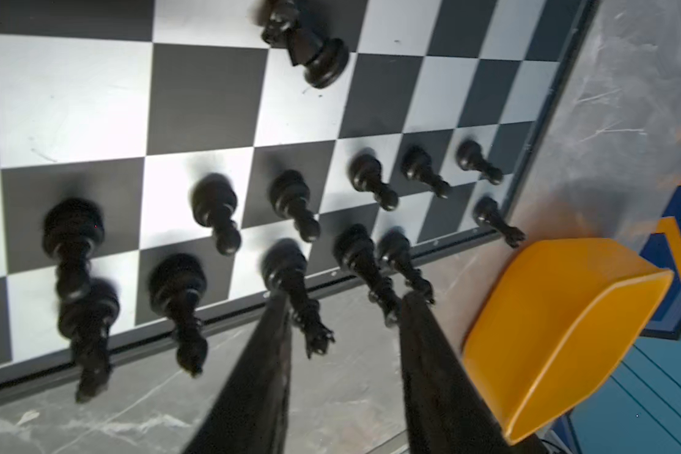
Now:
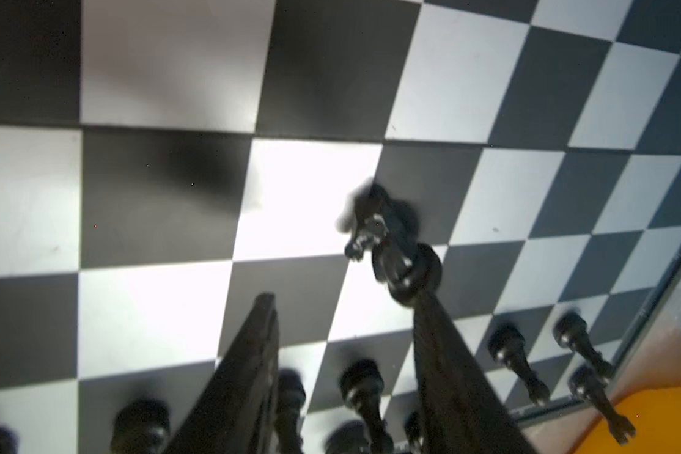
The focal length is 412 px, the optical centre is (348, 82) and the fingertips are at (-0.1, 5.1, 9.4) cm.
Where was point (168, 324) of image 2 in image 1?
[94, 113]
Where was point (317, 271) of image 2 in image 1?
[237, 65]
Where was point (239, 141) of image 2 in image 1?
out of view
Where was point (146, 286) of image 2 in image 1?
[65, 63]
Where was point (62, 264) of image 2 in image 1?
out of view
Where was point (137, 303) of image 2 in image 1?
[57, 83]
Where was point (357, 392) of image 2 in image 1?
[284, 198]
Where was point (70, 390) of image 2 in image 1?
out of view
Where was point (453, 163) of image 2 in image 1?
out of view
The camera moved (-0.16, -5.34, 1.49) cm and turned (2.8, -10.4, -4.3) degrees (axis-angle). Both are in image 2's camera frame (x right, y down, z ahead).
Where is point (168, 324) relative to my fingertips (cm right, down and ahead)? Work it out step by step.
Match in image 1: (94, 113)
Lens distortion: small
Without the rotation = (94, 113) rotated by (-2.8, 10.4, 4.3) degrees = (185, 115)
Shift in y = 115 - 324 = -209 px
Pixels from centre = 115 - 82 = 33 px
Depth = (focal length * move down - pixels from centre * move ahead) / shift = (412 * (-5.34) - 33 * 1.49) / (-209) = (-2200.08 - 49.17) / (-209) = -2249.25 / (-209) = 10.8 cm
Right of the camera ~ -4.7 cm
Down from the camera ~ 5.9 cm
From the fingertips = (right, down, depth) - fingertips = (-4.7, 5.9, 10.8) - (-0.1, 5.1, 9.4) = (-4.6, 0.8, 1.4) cm
Would closing now pinch that exact spot? maybe
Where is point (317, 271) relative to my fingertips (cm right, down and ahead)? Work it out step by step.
Match in image 1: (237, 65)
Lens distortion: small
Without the rotation = (237, 65) rotated by (-2.8, 10.4, 4.3) degrees = (315, 80)
Shift in y = 80 - 271 = -191 px
Pixels from centre = 80 - 82 = -2 px
Depth = (focal length * move down - pixels from centre * move ahead) / shift = (412 * (-5.34) - (-2) * 1.49) / (-191) = (-2200.08 - (-2.98)) / (-191) = -2197.1 / (-191) = 11.5 cm
Right of the camera ~ -0.9 cm
Down from the camera ~ 4.9 cm
From the fingertips = (right, down, depth) - fingertips = (-0.9, 4.9, 11.5) - (-0.1, 5.1, 9.4) = (-0.8, -0.2, 2.1) cm
Would closing now pinch that exact spot? no
